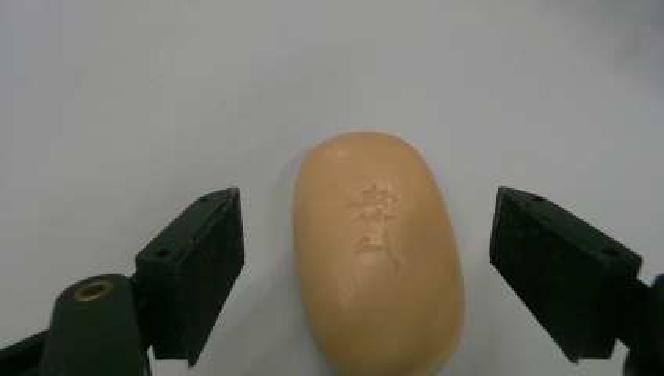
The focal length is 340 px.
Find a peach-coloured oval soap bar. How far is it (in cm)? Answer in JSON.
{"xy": [381, 281], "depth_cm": 11.0}
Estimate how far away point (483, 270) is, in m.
0.136
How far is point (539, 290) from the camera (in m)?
0.078
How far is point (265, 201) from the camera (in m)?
0.149
